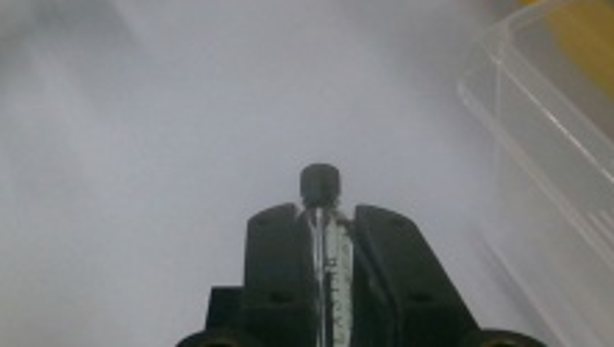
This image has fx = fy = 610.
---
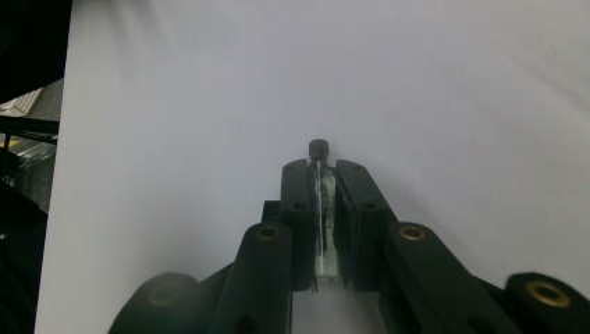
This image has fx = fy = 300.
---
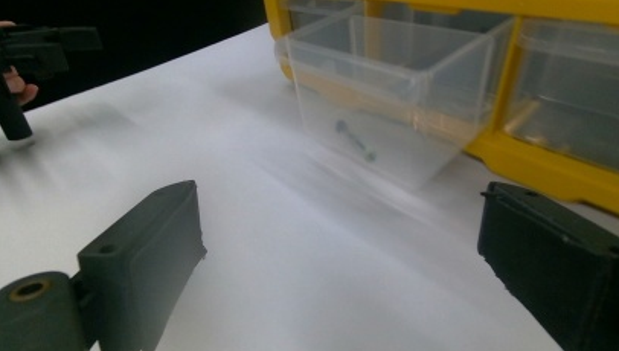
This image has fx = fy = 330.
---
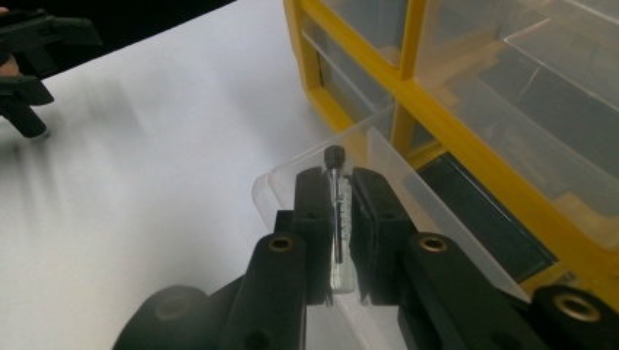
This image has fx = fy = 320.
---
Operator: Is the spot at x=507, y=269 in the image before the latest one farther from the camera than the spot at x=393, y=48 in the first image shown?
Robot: no
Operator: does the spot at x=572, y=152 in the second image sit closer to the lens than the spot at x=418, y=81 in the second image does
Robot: yes
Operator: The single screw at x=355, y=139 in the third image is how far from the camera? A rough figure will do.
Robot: 24cm
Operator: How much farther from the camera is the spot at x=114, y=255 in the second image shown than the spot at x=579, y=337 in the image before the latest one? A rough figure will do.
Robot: 6cm
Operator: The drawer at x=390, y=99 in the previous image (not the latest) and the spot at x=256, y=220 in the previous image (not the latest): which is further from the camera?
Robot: the spot at x=256, y=220 in the previous image (not the latest)
